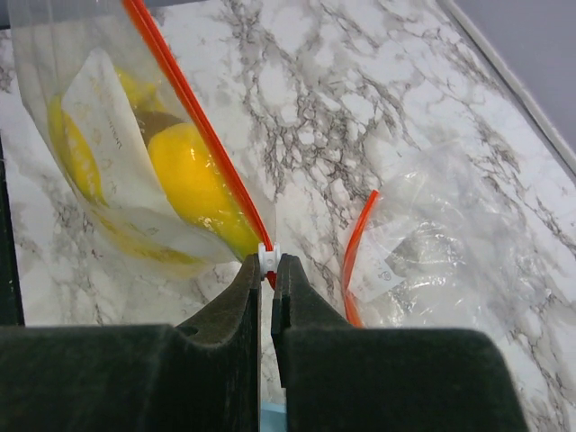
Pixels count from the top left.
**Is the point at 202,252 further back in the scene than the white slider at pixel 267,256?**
yes

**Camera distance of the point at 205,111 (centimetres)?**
around 47.1 cm

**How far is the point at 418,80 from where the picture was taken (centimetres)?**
around 54.2 cm

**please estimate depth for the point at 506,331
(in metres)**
around 0.400 m

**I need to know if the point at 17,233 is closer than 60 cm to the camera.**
yes

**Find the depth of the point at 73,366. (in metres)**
around 0.032 m

